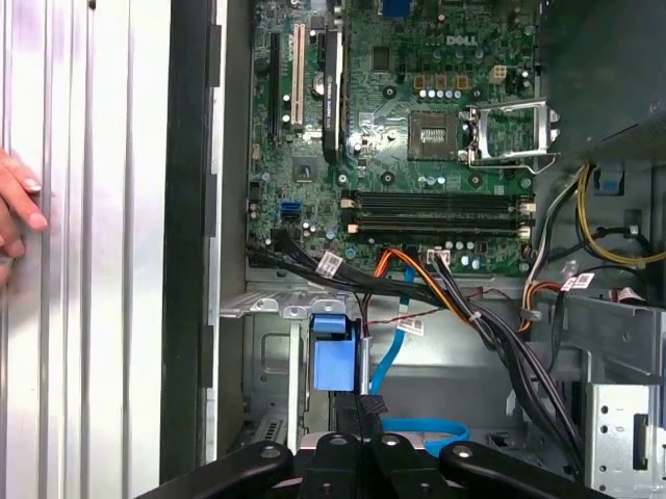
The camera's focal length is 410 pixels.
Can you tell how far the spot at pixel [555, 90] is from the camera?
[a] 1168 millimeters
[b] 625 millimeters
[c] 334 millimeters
[c] 334 millimeters

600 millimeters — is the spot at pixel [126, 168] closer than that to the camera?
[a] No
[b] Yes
[b] Yes

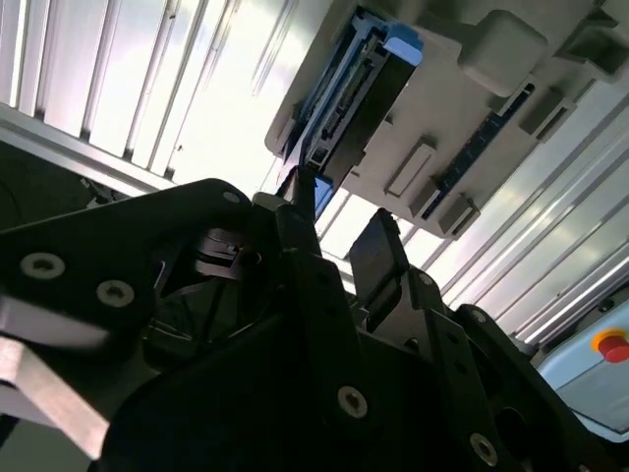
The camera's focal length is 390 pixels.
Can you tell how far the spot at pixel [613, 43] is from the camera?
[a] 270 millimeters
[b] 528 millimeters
[a] 270 millimeters

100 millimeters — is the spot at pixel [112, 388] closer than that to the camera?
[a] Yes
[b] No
[a] Yes

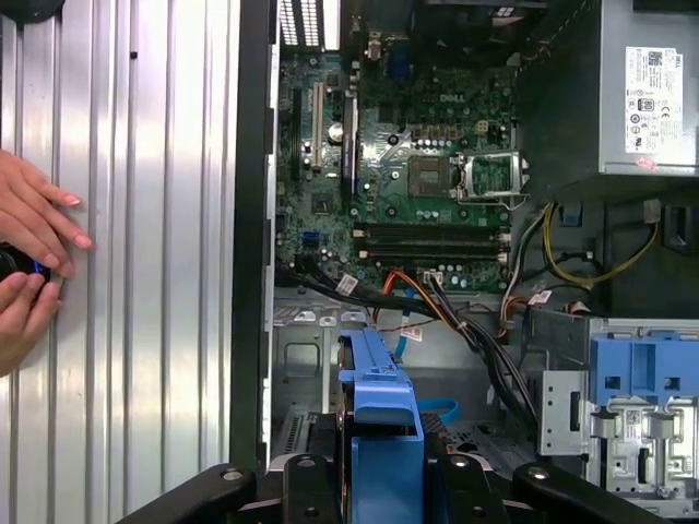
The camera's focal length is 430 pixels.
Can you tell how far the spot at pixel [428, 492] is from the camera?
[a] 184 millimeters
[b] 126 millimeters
[b] 126 millimeters

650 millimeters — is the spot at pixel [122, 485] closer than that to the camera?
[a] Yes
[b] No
[a] Yes

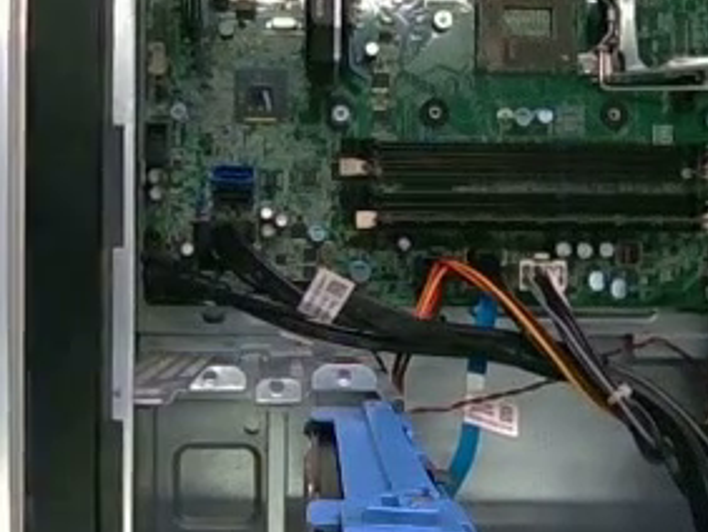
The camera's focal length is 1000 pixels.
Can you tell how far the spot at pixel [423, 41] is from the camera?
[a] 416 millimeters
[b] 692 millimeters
[a] 416 millimeters

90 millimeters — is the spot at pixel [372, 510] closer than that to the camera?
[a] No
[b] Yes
[a] No

